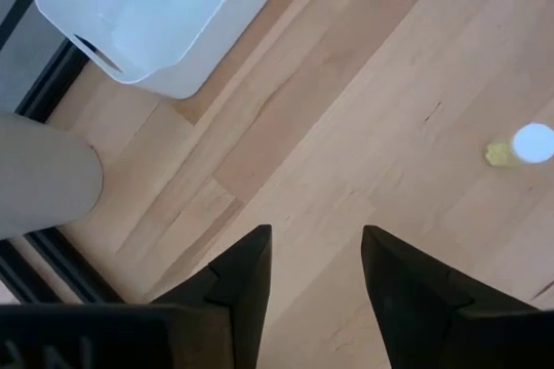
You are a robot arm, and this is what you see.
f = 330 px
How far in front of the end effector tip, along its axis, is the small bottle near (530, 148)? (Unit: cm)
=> 12.2
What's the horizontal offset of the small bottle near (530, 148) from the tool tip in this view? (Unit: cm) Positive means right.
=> +15.5
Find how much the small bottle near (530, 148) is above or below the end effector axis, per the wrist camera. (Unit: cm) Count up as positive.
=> +0.5
